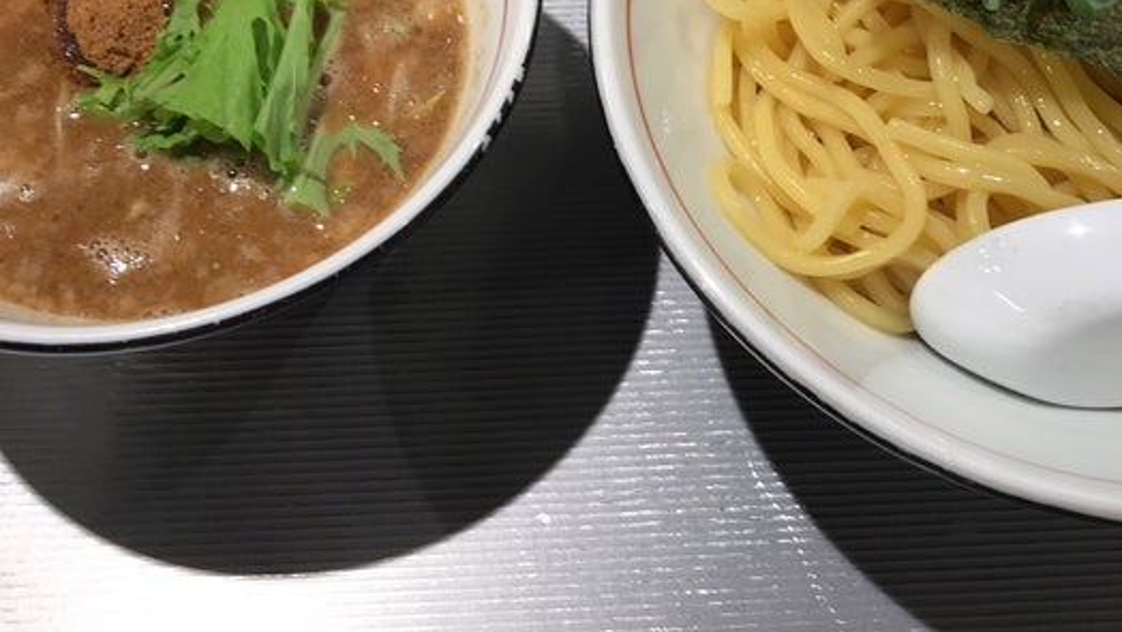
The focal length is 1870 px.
Question: What's the depth to the mizuna greens? A rough figure will do.
Answer: 17 in

Question: Could you tell me how far apart the mizuna greens seen at x=245, y=76 and pixel x=238, y=525 really are? A rough figure will do.
Answer: 4 in

Question: Tell me how far it is between pixel x=80, y=16 and pixel x=836, y=121. A rough figure will do.
Answer: 7 in

Question: What depth does the camera see the dark brown topping at? A rough figure will do.
Answer: 17 in

Question: How far from the camera would you say pixel x=238, y=525 is? A rough figure will do.
Answer: 17 in

Question: So is pixel x=189, y=219 further from the camera than 10 in, would you say? Reply YES or NO.
Answer: YES

